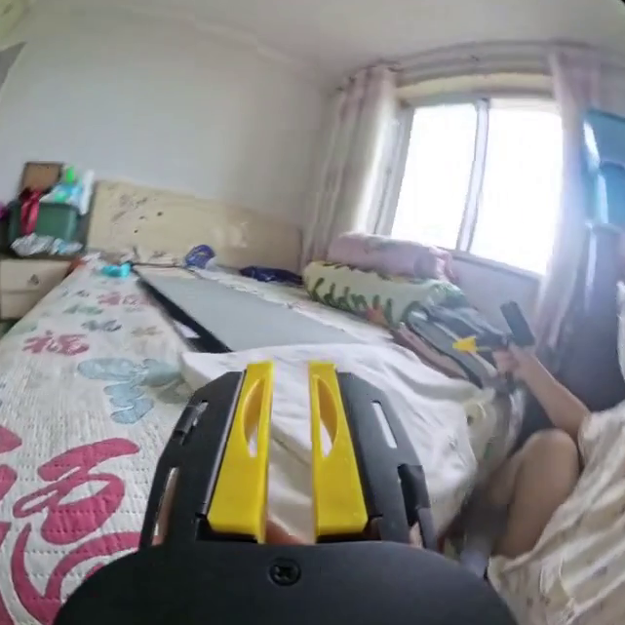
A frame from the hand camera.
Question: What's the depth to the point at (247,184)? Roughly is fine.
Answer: 4.71 meters

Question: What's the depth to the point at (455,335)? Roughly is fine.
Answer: 1.65 meters

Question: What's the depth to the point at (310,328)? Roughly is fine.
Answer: 1.51 meters

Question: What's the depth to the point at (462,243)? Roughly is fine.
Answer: 3.72 meters

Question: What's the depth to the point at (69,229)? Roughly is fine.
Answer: 2.69 meters

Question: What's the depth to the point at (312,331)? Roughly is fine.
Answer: 1.46 meters

